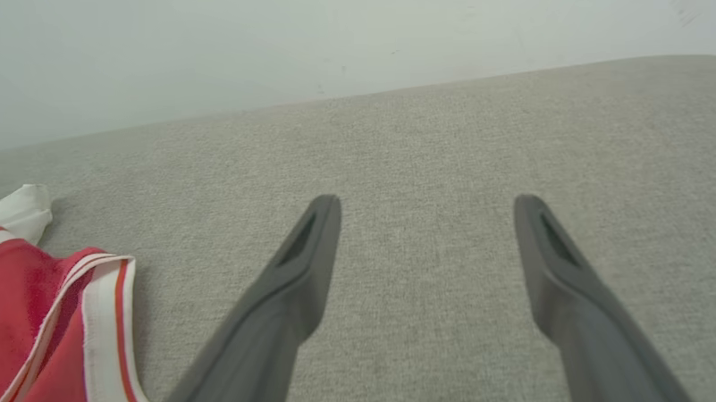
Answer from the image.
Report the point-to-point distance between the spot at (276, 314) and the spot at (576, 348). Measure in centimeters.
Answer: 5.2 centimeters
Tell me whether the spot at (42, 46) is closer to the camera than the spot at (113, 269). Answer yes or no.
Answer: No
Give the depth of the spot at (619, 199) relative to the camera. Measure in centimeters.
Answer: 23.5 centimeters
If I'm looking through this camera, how far away is the spot at (276, 314)? Measure in centimeters.
Answer: 7.8 centimeters
depth from camera for the spot at (576, 348)
Measure in centimeters.
Answer: 7.2 centimeters
